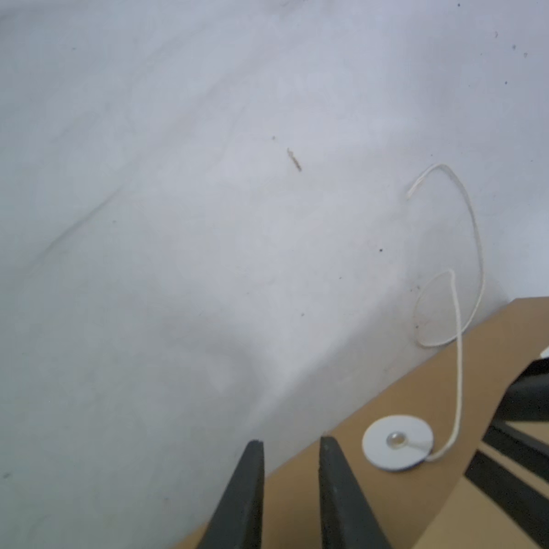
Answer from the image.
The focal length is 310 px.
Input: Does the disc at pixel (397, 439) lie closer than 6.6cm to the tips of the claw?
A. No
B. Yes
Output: B
